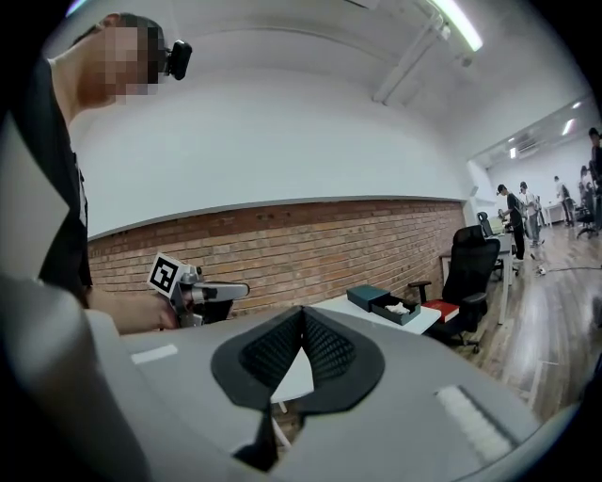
the point at (419, 145)/the point at (408, 176) closer to camera	point at (408, 176)
point-to-point distance the point at (408, 176)–the point at (274, 281) (inches)	59.4
estimated depth of the point at (274, 281) (inches)	34.1
direct distance the point at (297, 196)–the point at (330, 215) (inches)	12.2
line length the point at (419, 145) to the point at (390, 323) (inches)	82.4
depth at the point at (297, 196) (inches)	32.8
farther from viewpoint the point at (390, 323) vs the point at (261, 136)	point at (261, 136)
sensor-to-point at (330, 215) distance (inches)	40.2
